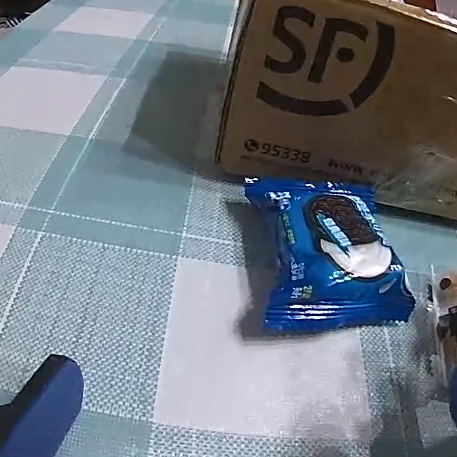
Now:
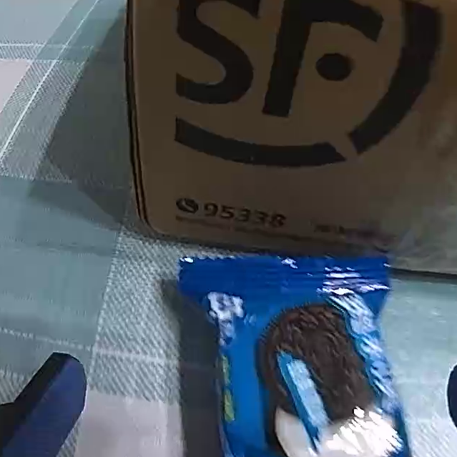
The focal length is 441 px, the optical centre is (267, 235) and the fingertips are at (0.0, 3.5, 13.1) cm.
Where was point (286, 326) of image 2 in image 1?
[319, 202]
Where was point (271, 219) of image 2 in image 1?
[301, 156]
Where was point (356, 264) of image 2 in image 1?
[355, 186]
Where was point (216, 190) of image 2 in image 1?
[272, 134]
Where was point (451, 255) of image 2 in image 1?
[412, 189]
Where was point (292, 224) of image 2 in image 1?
[314, 160]
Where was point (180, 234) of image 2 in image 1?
[241, 171]
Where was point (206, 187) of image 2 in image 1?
[266, 131]
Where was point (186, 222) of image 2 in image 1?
[247, 160]
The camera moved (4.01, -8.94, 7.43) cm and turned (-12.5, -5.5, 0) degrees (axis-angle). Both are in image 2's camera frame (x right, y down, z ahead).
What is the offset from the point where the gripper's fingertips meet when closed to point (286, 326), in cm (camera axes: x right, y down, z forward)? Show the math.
In image 1: (319, 202)
Lens distortion: small
Without the rotation = (319, 202) rotated by (12.5, 5.5, 0) degrees = (366, 101)
Parallax in y = 101 - 326 = -225 px
Pixels from centre = 101 - 235 = -134 px
Depth = (focal length * move down - pixels from centre * move ahead) / parallax = (441 * (-8.94) - (-134) * 7.43) / (-225) = (-3942.54 - (-995.62)) / (-225) = -2946.92 / (-225) = 13.1 cm
Right of the camera = (x - centre x) * depth / focal length = (286 - 267) * 13.1 / 441 = 0.6 cm
Down from the camera = (y - centre y) * depth / focal length = (326 - 235) * 13.1 / 441 = 2.7 cm
Offset = (right, down, depth) - fingertips = (0.6, 2.7, 13.1) - (0.0, 3.5, 13.1) = (0.6, -0.8, 0.0) cm
Would the fingertips close on that exact spot? yes
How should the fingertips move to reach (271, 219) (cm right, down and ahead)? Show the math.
In image 1: (301, 156)
Lens distortion: small
Without the rotation = (301, 156) rotated by (12.5, 5.5, 0) degrees = (348, 49)
Parallax in y = 49 - 219 = -170 px
Pixels from centre = 49 - 235 = -186 px
Depth = (focal length * move down - pixels from centre * move ahead) / parallax = (441 * (-8.94) - (-186) * 7.43) / (-170) = (-3942.54 - (-1381.98)) / (-170) = -2560.56 / (-170) = 15.1 cm
Right of the camera = (x - centre x) * depth / focal length = (271 - 267) * 15.1 / 441 = 0.1 cm
Down from the camera = (y - centre y) * depth / focal length = (219 - 235) * 15.1 / 441 = -0.5 cm
Offset = (right, down, depth) - fingertips = (0.1, -0.5, 15.1) - (0.0, 3.5, 13.1) = (0.1, -4.0, 2.0) cm
Would the fingertips close on that exact spot? no
